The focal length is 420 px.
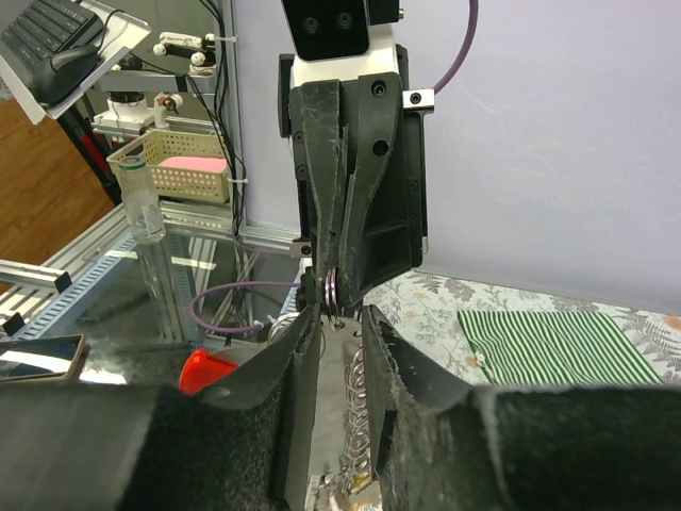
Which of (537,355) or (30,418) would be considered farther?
(537,355)

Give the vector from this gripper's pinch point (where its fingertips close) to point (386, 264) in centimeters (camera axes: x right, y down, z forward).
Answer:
(2.3, -1.6, 7.0)

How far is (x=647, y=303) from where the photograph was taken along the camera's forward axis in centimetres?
84.9

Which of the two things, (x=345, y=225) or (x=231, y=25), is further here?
(x=231, y=25)

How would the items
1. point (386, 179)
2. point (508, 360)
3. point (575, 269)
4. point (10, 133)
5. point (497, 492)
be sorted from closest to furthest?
1. point (497, 492)
2. point (386, 179)
3. point (508, 360)
4. point (575, 269)
5. point (10, 133)

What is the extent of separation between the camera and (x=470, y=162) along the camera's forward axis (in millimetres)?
762

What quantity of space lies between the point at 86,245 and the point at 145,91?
32.2cm

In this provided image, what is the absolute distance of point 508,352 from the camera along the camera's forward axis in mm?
666

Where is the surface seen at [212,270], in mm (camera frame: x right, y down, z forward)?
(-251, 20, 792)

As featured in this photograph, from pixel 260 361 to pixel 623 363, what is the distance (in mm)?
743

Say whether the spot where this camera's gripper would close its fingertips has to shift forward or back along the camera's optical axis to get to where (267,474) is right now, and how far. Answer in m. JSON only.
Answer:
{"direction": "back", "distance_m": 0.089}

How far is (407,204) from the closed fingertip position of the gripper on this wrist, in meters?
0.090

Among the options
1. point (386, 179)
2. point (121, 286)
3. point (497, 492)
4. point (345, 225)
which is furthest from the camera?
point (121, 286)

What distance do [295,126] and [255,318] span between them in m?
0.526

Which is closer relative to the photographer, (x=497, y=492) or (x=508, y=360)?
(x=497, y=492)

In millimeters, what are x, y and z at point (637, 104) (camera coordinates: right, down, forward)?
(470, -249, 658)

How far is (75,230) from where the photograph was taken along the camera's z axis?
7.127 ft

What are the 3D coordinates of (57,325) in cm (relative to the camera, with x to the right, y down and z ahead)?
(-45.0, 10.2, 64.8)

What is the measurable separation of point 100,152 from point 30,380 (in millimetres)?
1263

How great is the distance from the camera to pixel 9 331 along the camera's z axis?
62.0cm

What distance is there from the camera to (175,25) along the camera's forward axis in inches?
81.88

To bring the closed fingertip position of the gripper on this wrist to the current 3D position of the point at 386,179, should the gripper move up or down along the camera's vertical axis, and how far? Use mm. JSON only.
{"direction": "up", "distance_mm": 60}

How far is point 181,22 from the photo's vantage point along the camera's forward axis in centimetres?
206.9

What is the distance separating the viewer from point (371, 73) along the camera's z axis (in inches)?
8.00

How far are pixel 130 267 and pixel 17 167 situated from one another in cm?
154.4

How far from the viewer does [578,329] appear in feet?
2.355

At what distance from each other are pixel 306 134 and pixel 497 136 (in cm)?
61.5
